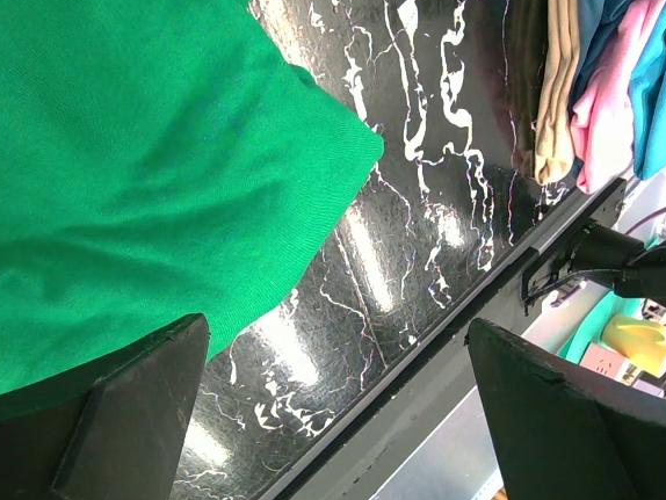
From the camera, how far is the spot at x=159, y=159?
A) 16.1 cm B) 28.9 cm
A

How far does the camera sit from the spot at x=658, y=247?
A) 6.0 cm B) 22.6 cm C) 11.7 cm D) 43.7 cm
D

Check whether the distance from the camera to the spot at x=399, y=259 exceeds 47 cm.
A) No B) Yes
A

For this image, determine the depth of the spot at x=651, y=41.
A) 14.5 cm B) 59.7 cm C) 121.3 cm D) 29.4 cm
D

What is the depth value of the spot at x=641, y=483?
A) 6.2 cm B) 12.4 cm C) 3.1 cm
A

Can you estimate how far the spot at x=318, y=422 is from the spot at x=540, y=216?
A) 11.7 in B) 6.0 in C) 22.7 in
A

